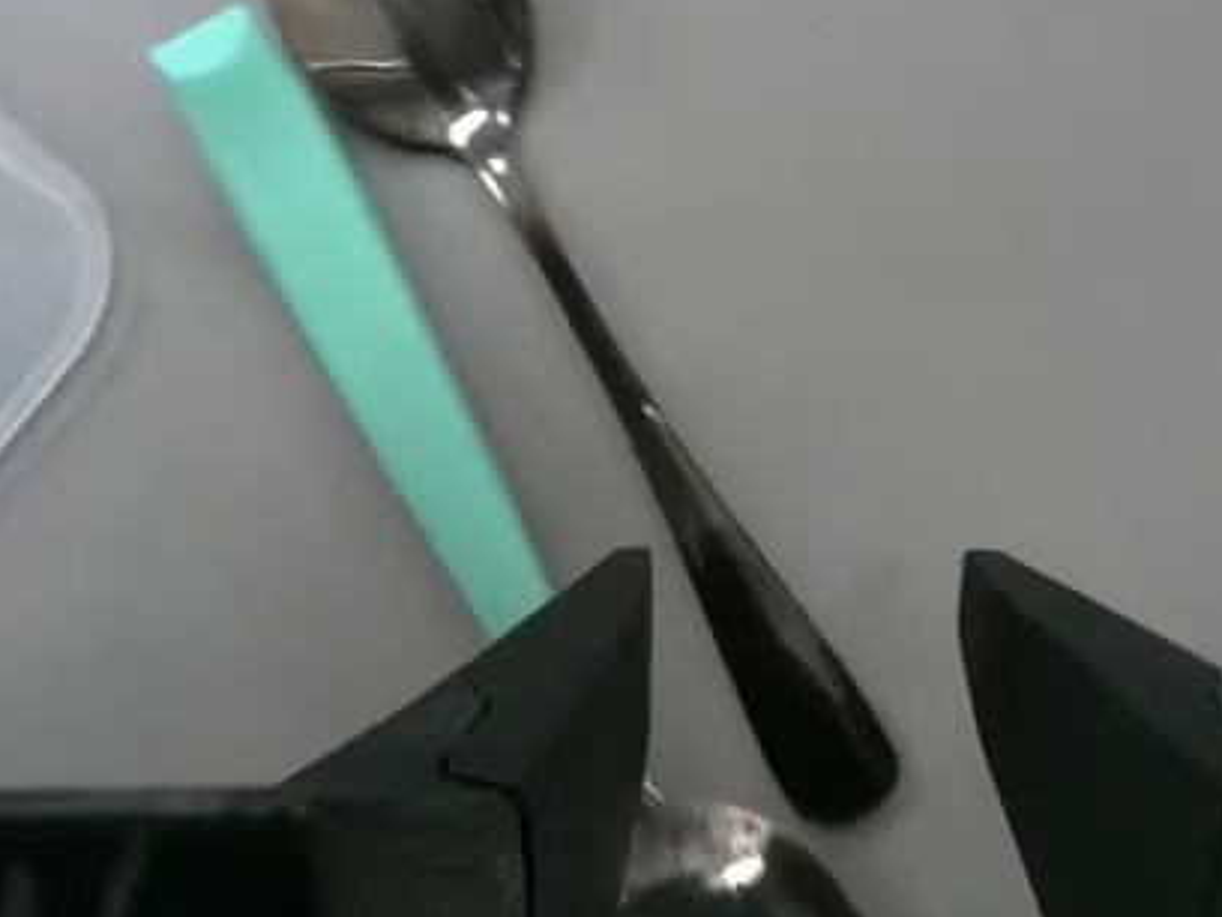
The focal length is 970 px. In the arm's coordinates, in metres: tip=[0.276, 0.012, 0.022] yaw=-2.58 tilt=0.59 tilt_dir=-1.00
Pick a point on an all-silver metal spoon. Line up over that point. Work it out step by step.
All-silver metal spoon: pixel (726, 567)
Where the gripper would land: (794, 603)
Offset right in the image ≈ -0.010 m
Offset up in the image ≈ 0.005 m
Image right, in the arm's axes = (cos(yaw), sin(yaw)) = (cos(-2.58), sin(-2.58)) = (-0.846, -0.533)
Image up, in the arm's axes = (-sin(yaw), cos(yaw)) = (0.533, -0.846)
Move = offset right * image right + offset up * image up = -0.010 * (-0.846, -0.533) + 0.005 * (0.533, -0.846) = (0.011, 0.001) m
Target = tip + move = (0.276, 0.012) + (0.011, 0.001) = (0.287, 0.013) m
Distance to move = sqrt(0.011^2 + 0.001^2) = 0.011 m
Lined up already (within 0.02 m)? 0.011 < 0.02, so yes
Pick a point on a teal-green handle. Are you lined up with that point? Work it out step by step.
Teal-green handle: pixel (348, 322)
Where the gripper would land: (794, 603)
Offset right in the image ≈ -0.063 m
Offset up in the image ≈ 0.039 m
Image right, in the arm's axes = (cos(yaw), sin(yaw)) = (cos(-2.58), sin(-2.58)) = (-0.846, -0.533)
Image up, in the arm's axes = (-sin(yaw), cos(yaw)) = (0.533, -0.846)
Move = offset right * image right + offset up * image up = -0.063 * (-0.846, -0.533) + 0.039 * (0.533, -0.846) = (0.074, 0.001) m
Target = tip + move = (0.276, 0.012) + (0.074, 0.001) = (0.350, 0.013) m
Distance to move = sqrt(0.074^2 + 0.001^2) = 0.074 m
Lined up (within 0.02 m)? 0.074 >= 0.02, so no
